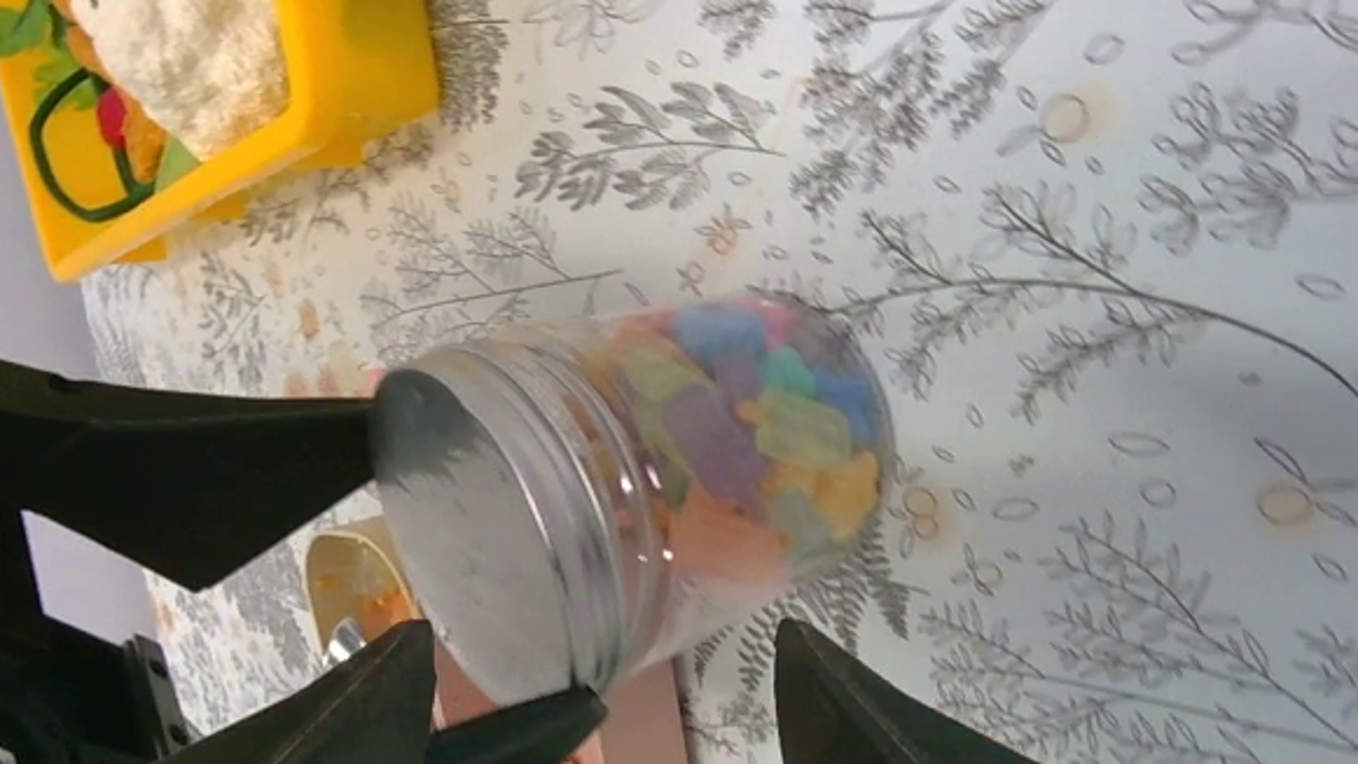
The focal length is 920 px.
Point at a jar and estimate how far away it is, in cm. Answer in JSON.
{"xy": [606, 487], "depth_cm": 17.4}
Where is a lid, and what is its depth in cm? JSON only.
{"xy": [482, 489], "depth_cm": 18.1}
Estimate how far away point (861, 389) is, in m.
0.23
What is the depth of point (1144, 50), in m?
0.18
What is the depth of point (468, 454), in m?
0.18
